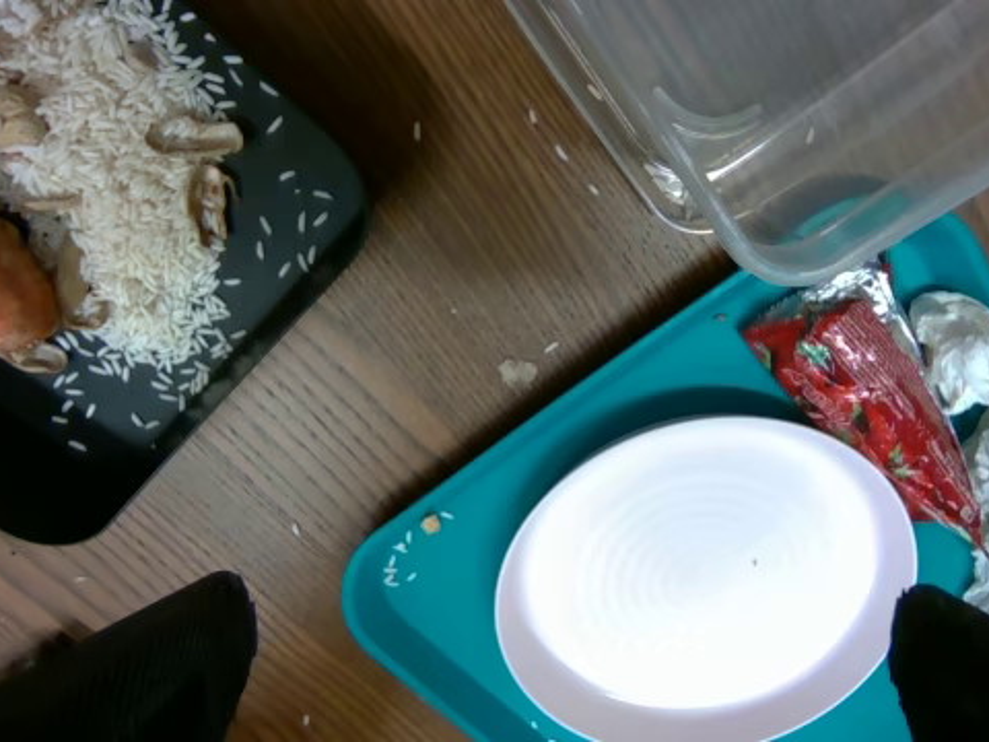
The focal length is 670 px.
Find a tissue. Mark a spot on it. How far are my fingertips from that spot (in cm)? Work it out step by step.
Where the fingertips would meet: at (568, 609), depth ≈ 9.5 cm
Tissue: at (965, 336), depth ≈ 24.8 cm
Forward = object depth − fingertip depth = 24.8 − 9.5 = 15.3 cm
Right of the fingertips ≈ 14.6 cm
Down from the fingertips ≈ -4.7 cm
Straight-line distance = √(forward² + right² + down²) = √(15.3² + 14.6² + (-4.7)²) = 21.7 cm
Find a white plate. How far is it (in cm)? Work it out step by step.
Position in the image: (707, 574)
Edges: (501, 579), (915, 579)
Apparent span = 915 − 501 = 414 px
True span ≈ 18.4 cm
Depth = focal length × true span ÷ apparent span = 670 × 18.4 ÷ 414 = 29.8 cm
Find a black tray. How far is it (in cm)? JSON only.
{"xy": [48, 491], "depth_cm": 25.4}
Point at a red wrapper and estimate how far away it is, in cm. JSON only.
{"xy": [835, 359], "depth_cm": 24.5}
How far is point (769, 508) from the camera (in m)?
0.293
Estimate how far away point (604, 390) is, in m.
0.273
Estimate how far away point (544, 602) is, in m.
0.302
